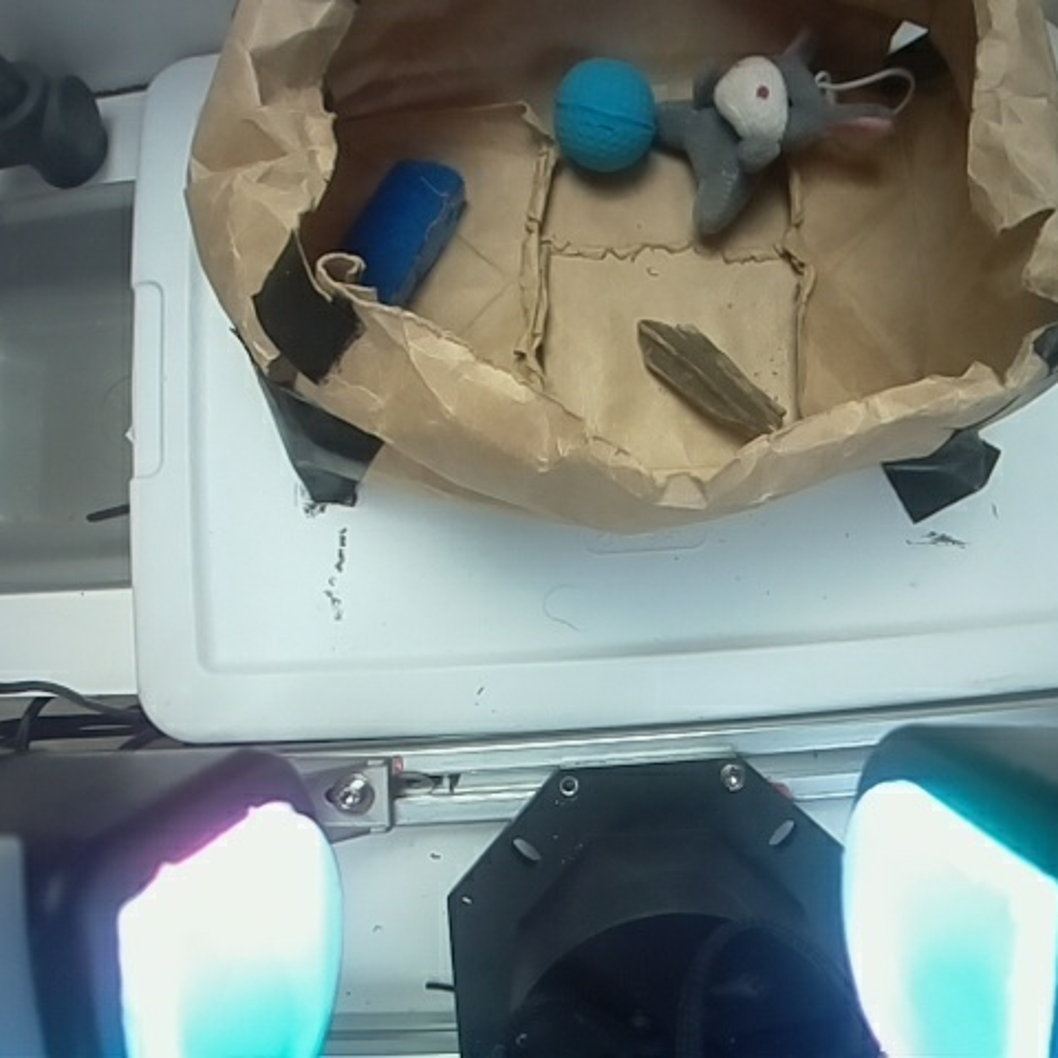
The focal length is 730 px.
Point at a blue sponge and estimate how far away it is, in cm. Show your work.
Position in the image: (404, 230)
Opposite edges: (370, 203), (439, 250)
Size in pixels = sqrt((439 - 370)^2 + (250 - 203)^2) = 83 px
Physical size ≈ 3.1 cm
Depth = focal length * physical size / size in pixels = 730 * 3.1 / 83 = 27.3 cm
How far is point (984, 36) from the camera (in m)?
0.18
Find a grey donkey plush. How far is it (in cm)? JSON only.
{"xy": [765, 109], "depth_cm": 25.2}
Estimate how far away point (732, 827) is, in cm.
25.2
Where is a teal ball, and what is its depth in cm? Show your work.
Position in the image: (605, 109)
Opposite edges: (606, 60), (606, 173)
Size in pixels = 173 - 60 = 113 px
Physical size ≈ 4.0 cm
Depth = focal length * physical size / size in pixels = 730 * 4.0 / 113 = 25.8 cm
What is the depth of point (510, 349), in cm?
28.8
